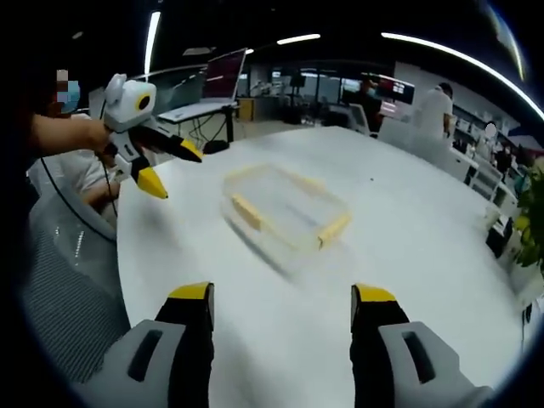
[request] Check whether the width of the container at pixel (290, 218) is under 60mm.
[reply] no
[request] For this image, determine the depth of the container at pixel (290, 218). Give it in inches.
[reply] approximately 12.0in
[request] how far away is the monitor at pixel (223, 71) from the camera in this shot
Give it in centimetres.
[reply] approximately 58.7cm
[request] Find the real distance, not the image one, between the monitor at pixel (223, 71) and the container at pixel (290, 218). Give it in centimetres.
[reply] approximately 71.3cm
